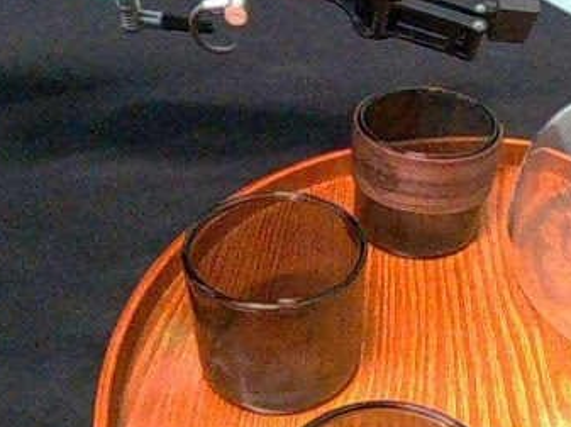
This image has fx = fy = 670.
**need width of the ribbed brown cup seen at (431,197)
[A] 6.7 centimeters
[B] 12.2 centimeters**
A

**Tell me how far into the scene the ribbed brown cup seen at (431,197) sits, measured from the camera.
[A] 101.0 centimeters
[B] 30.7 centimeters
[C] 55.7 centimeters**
B

